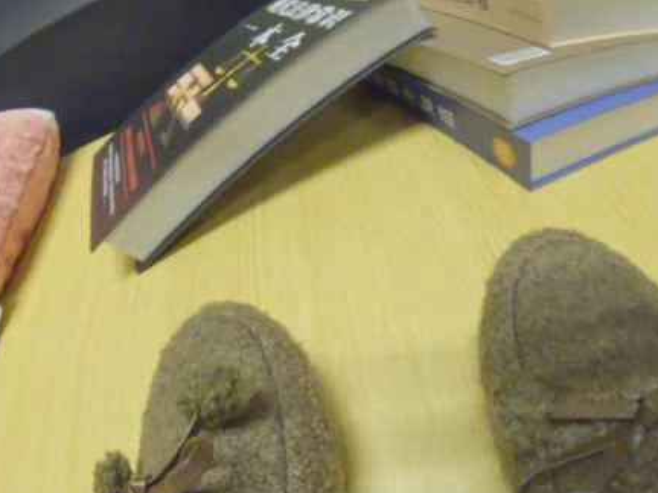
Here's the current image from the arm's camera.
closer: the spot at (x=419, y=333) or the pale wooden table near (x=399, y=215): the spot at (x=419, y=333)
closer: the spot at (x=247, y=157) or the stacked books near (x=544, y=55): the stacked books near (x=544, y=55)
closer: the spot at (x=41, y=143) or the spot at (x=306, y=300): the spot at (x=306, y=300)
